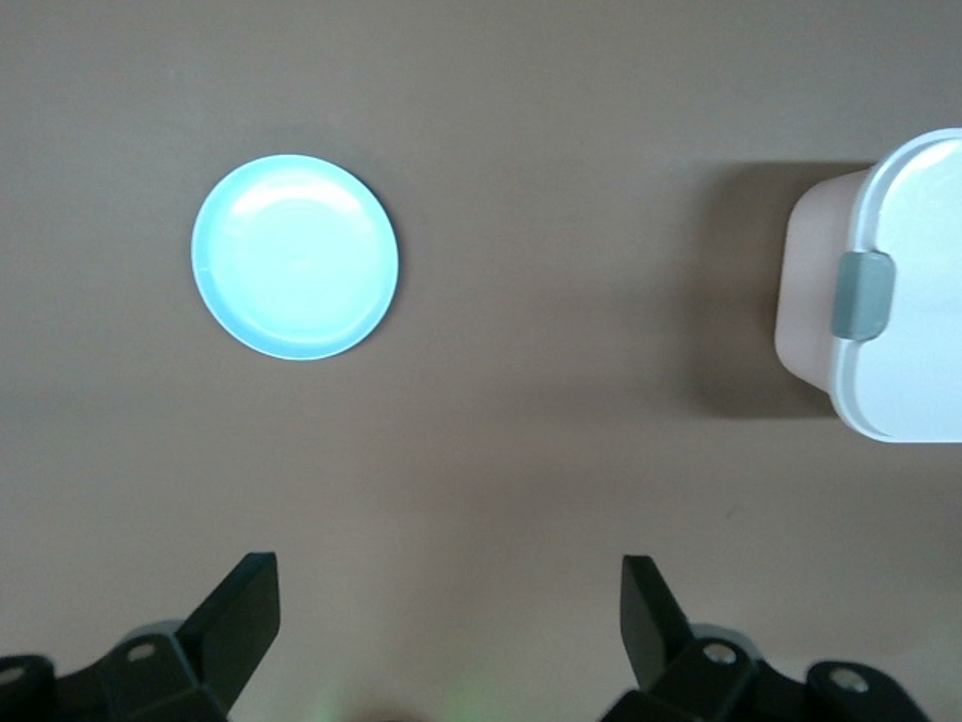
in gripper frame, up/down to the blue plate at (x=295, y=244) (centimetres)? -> I'd say 14.3 centimetres up.
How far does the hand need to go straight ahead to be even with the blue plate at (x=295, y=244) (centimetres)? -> 38.8 centimetres or so.
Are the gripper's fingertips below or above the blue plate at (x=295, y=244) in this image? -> In the image, the gripper's fingertips are below the blue plate at (x=295, y=244).
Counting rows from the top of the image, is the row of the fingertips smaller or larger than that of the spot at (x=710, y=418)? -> The row number is larger for the fingertips.
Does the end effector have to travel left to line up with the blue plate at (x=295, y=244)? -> yes
